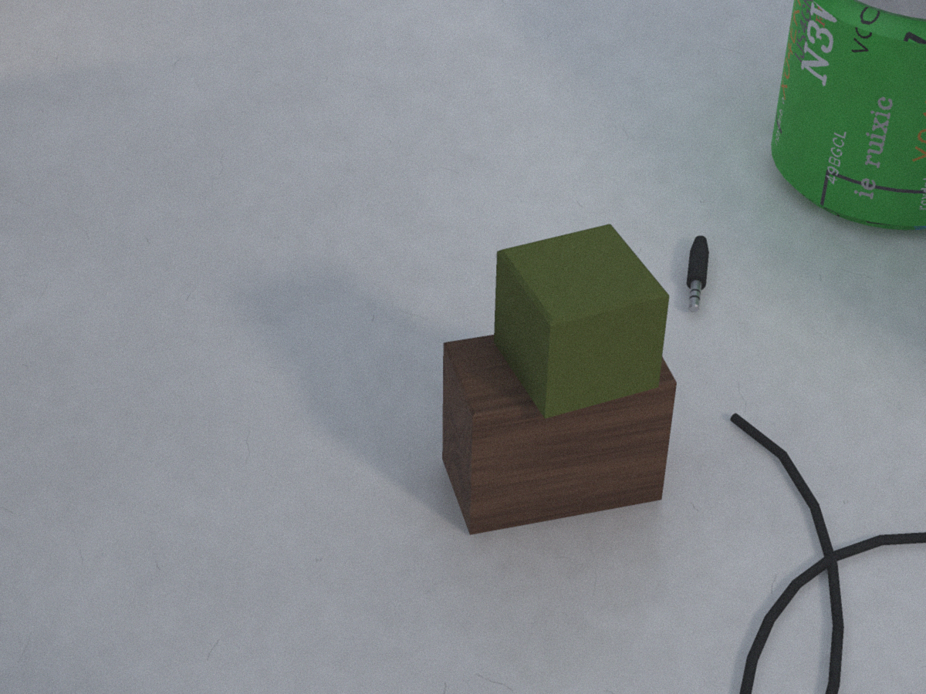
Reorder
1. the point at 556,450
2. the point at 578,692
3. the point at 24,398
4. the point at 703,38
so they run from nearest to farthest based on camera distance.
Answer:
1. the point at 578,692
2. the point at 556,450
3. the point at 24,398
4. the point at 703,38

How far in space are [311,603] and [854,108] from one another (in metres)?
0.25

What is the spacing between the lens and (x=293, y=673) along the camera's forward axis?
42.3cm

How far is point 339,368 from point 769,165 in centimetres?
19.3

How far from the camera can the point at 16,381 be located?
1.670 ft

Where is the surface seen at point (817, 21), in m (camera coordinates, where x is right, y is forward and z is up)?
(0.118, 0.546, 0.108)

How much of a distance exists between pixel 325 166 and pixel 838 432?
0.22 m

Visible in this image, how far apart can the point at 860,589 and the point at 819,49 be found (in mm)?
195

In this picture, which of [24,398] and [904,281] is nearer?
[24,398]

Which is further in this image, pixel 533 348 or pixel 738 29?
pixel 738 29

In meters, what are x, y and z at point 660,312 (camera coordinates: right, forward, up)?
(0.051, 0.422, 0.009)

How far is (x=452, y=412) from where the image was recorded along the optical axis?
1.501 ft

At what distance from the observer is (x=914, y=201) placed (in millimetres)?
562

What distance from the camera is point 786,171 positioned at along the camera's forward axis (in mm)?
588

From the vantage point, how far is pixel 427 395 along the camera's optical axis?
19.94 inches

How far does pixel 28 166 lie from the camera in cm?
60.0

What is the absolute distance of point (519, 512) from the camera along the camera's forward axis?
0.46 m
